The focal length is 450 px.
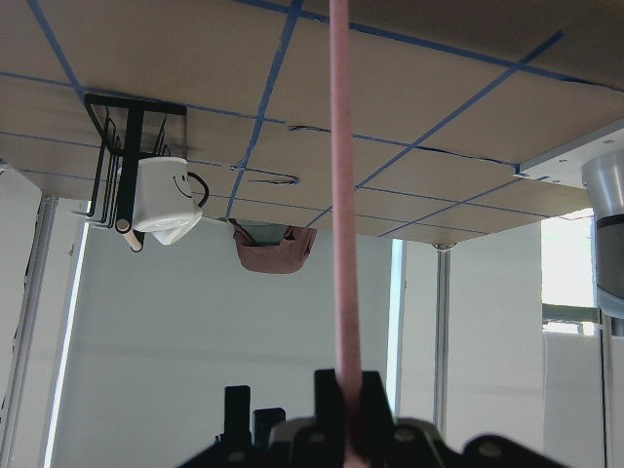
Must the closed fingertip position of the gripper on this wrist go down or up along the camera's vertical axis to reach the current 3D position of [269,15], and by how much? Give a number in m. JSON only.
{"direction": "up", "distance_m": 0.263}

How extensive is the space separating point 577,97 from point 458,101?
132 mm

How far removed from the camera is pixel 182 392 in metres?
2.302

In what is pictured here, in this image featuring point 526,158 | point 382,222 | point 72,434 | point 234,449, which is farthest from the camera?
point 72,434

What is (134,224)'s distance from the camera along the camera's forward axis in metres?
0.611

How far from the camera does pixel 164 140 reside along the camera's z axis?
75.4 centimetres

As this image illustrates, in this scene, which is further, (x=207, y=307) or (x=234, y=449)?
(x=207, y=307)

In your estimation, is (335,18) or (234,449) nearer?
(234,449)

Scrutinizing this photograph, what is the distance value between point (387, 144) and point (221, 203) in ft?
1.893

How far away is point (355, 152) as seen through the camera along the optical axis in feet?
2.455

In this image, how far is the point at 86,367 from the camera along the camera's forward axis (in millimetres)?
2212

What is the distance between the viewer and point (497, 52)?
1.482 feet

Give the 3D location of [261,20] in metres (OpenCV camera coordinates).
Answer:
(-0.050, -0.204, 0.433)

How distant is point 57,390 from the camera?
2.162 metres

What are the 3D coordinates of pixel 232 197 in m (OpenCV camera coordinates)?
(-0.197, -0.089, 1.097)

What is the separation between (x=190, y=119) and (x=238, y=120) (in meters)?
0.073

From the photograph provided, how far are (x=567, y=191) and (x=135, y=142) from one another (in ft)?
2.520

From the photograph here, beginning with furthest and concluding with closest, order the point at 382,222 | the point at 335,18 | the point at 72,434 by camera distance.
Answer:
the point at 72,434 → the point at 382,222 → the point at 335,18

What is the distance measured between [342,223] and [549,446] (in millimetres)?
3222

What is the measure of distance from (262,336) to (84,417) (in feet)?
3.060

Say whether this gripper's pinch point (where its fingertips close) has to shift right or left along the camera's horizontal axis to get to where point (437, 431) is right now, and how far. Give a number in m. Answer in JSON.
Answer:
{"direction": "right", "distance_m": 0.021}

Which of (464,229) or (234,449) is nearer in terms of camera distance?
(234,449)

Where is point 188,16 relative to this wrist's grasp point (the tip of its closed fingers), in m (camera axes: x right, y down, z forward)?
(-0.132, -0.266, 0.273)

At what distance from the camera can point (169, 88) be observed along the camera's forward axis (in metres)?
0.579

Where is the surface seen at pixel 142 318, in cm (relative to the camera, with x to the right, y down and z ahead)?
(-87.0, 42.8, 230.6)

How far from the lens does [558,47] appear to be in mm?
437

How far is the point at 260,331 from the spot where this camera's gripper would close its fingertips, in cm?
234.2
